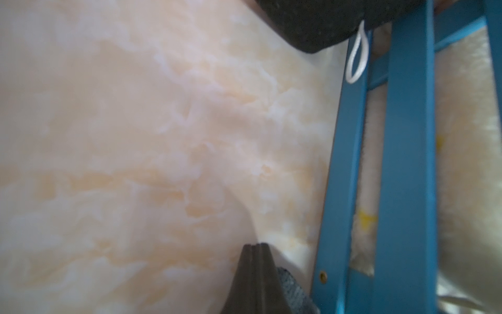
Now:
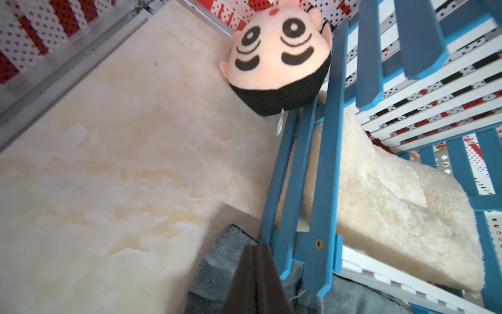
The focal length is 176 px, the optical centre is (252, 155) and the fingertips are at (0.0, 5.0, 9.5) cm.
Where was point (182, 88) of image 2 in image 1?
[158, 8]
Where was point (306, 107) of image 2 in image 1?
[398, 21]
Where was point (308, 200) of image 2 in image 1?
[467, 234]
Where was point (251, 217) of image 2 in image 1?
[302, 239]
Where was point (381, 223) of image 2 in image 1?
out of view
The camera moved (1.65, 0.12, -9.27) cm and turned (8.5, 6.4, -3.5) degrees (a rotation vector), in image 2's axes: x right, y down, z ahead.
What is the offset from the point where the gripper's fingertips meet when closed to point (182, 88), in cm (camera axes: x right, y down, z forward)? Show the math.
Match in image 1: (158, 8)
Lens distortion: small
With the camera's turn undone = (158, 8) rotated by (-8.5, -6.4, 3.5) degrees = (151, 35)
Parallax in y = 35 - 88 = -53 px
Pixels from centre = 35 - 155 = -120 px
Depth = (focal length · move down - pixels from centre · move ahead) / parallax = (176 · 0.12 - (-120) · (-9.27)) / (-53) = (21.12 - 1112.4) / (-53) = -1091.28 / (-53) = 20.6 cm
Right of the camera ≈ -8.3 cm
Down from the camera ≈ -7.3 cm
From the fingertips = (right, down, depth) - fingertips = (-8.3, -7.3, 20.6) - (0.0, 5.0, 9.5) = (-8.3, -12.3, 11.1) cm
Would closing now pinch that exact spot? no
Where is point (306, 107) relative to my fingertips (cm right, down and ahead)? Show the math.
Match in image 1: (398, 21)
Lens distortion: small
With the camera's turn undone = (398, 21) rotated by (-8.5, -6.4, 3.5) degrees = (363, 73)
Parallax in x = 363 - 306 = 57 px
Pixels from centre = 363 - 252 = 111 px
Depth = (focal length · move right - pixels from centre · move ahead) / parallax = (176 · 1.65 - 111 · (-9.27)) / 57 = (290.4 - (-1028.97)) / 57 = 1319.37 / 57 = 23.1 cm
Right of the camera ≈ 7.0 cm
Down from the camera ≈ -5.8 cm
From the fingertips = (right, down, depth) - fingertips = (7.0, -5.8, 23.1) - (0.0, 5.0, 9.5) = (7.0, -10.8, 13.6) cm
Would closing now pinch that exact spot? no
